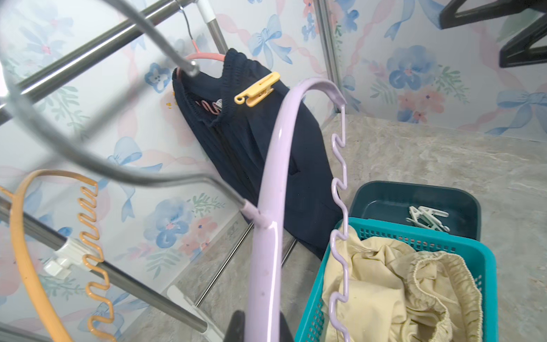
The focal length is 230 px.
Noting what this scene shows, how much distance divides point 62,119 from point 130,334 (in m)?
0.561

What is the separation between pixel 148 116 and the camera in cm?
58.8

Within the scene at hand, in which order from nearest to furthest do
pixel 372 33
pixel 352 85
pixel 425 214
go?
pixel 425 214, pixel 372 33, pixel 352 85

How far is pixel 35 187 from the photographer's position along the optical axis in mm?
470

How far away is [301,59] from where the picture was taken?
2.838 ft

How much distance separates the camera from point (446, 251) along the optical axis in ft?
1.417

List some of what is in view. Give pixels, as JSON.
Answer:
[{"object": "bare lilac hanger", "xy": [268, 192]}]

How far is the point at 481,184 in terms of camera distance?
0.586 metres

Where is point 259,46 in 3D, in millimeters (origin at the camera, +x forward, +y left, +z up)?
(746, 44, 353)

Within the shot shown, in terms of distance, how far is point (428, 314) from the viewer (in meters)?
0.344

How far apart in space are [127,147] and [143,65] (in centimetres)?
18.6

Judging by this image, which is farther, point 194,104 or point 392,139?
point 392,139

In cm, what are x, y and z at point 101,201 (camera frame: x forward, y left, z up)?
(55.7, 42.4, -7.2)

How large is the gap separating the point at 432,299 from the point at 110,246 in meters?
0.707

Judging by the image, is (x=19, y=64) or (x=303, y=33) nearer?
(x=19, y=64)

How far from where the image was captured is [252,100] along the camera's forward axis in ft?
1.114

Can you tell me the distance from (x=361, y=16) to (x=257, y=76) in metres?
0.628

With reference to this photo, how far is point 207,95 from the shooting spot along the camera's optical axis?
0.506 m
